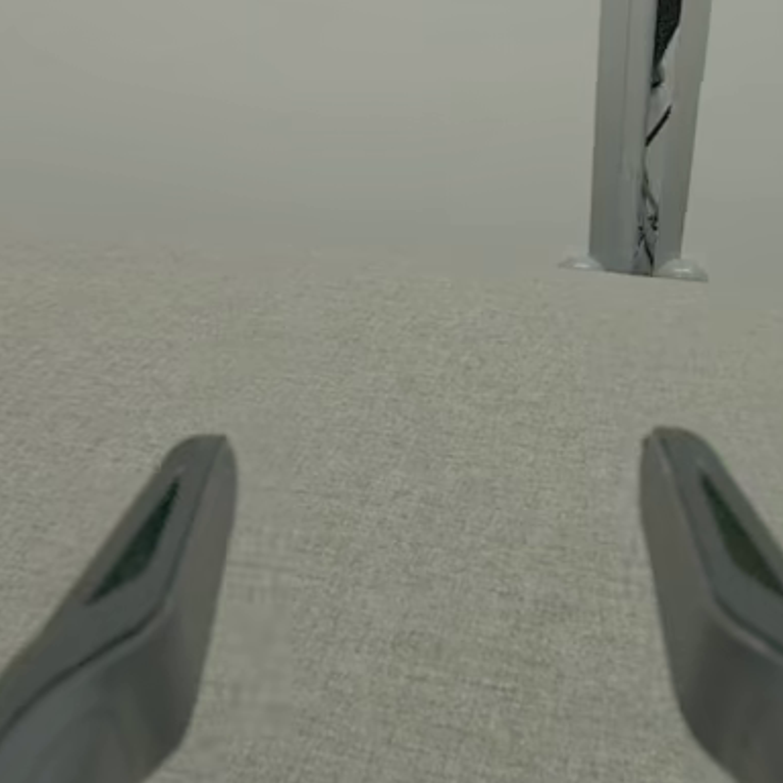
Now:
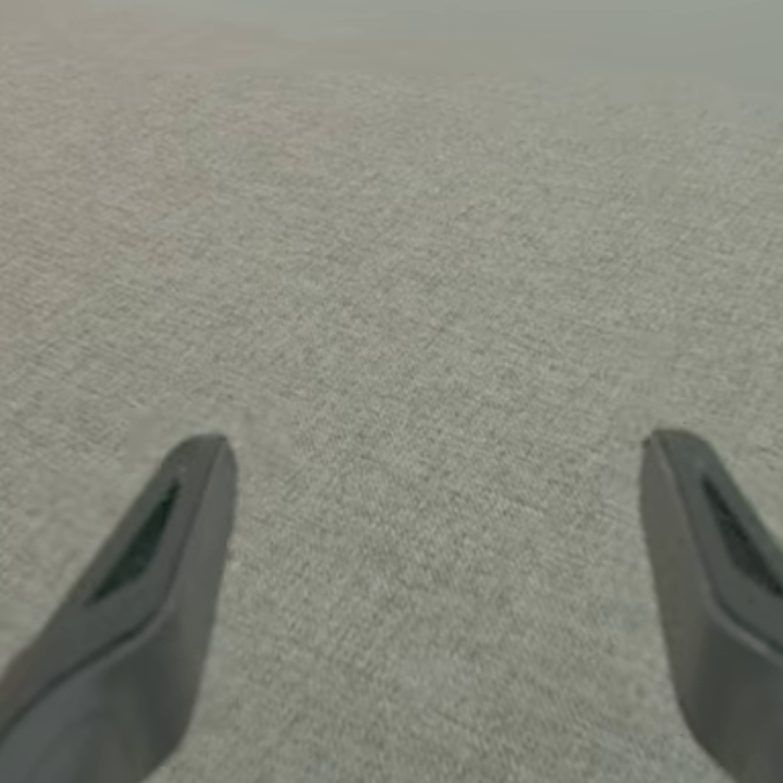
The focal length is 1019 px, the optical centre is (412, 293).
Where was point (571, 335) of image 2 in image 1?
[180, 439]
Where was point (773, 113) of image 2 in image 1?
[344, 266]
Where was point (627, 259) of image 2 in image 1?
[222, 384]
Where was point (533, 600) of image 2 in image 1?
hidden
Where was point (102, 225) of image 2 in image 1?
out of view
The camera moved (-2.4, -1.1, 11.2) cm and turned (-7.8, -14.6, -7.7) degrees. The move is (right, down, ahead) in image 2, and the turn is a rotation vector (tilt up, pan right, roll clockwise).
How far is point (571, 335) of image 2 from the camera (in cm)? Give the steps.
In image 1: (180, 439)
Lens distortion: small
Without the rotation = (180, 439) rotated by (7.8, 14.6, 7.7) degrees = (436, 283)
Shift in x = 436 - 571 = -135 px
Pixels from centre = 436 - 412 = 24 px
Depth = (focal length * move right - pixels from centre * move ahead) / shift = (1019 * (-2.4) - 24 * 11.2) / (-135) = (-2445.6 - 268.8) / (-135) = -2714.4 / (-135) = 20.1 cm
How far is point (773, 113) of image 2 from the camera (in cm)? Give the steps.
In image 1: (344, 266)
Lens distortion: small
Without the rotation = (344, 266) rotated by (7.8, 14.6, 7.7) degrees = (621, 133)
Shift in x = 621 - 773 = -152 px
Pixels from centre = 621 - 412 = 209 px
Depth = (focal length * move right - pixels from centre * move ahead) / shift = (1019 * (-2.4) - 209 * 11.2) / (-152) = (-2445.6 - 2340.8) / (-152) = -4786.4 / (-152) = 31.5 cm
